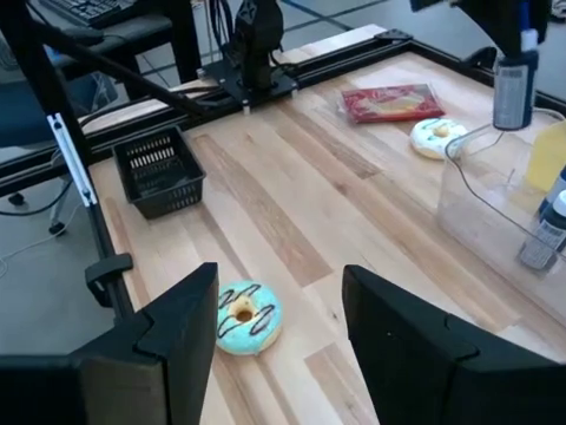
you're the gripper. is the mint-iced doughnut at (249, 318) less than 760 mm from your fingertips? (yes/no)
Yes.

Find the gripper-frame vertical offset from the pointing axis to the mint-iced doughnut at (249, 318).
Move the gripper 188 mm down.

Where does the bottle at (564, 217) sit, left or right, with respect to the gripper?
That's right.

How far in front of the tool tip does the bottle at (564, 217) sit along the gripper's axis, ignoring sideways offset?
259 mm along the approach axis.

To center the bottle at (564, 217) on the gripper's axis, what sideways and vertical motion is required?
Go 307 mm right and 80 mm down.

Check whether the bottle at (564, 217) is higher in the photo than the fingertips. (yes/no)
Yes.

